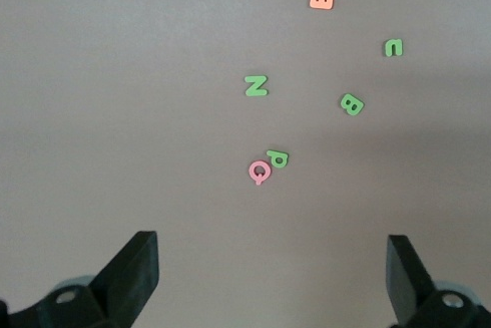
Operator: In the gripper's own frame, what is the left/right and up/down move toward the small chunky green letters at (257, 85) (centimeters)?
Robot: Left by 5.1 centimeters / up by 5.6 centimeters
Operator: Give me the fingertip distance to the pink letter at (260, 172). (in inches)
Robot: 17.4 inches
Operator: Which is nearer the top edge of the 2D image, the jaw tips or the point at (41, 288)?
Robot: The jaw tips
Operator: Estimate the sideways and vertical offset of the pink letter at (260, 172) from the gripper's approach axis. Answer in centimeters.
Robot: Left by 4.9 centimeters / down by 7.7 centimeters
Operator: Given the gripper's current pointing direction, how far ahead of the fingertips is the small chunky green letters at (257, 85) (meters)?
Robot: 0.423 meters
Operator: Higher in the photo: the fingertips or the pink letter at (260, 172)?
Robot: The pink letter at (260, 172)
